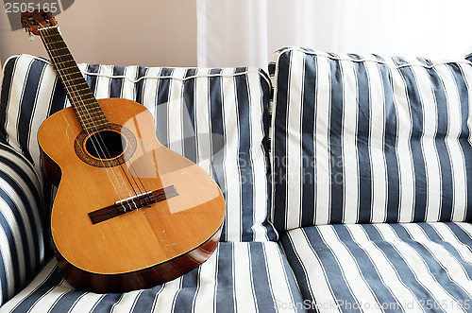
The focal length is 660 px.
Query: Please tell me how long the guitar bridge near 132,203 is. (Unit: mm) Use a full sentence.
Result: The actual length of the guitar bridge near 132,203 is close to 204 millimeters.
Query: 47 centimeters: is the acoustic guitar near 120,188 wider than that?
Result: no
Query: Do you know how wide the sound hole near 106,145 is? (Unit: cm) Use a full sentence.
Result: The real width of the sound hole near 106,145 is roughly 6.9 centimeters.
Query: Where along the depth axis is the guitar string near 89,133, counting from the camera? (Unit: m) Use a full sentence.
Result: The guitar string near 89,133 has a depth from the camera of 1.597 meters.
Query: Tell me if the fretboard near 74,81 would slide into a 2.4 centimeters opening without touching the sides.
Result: no
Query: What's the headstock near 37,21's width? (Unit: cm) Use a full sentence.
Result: The breadth of the headstock near 37,21 is about 6.8 centimeters.
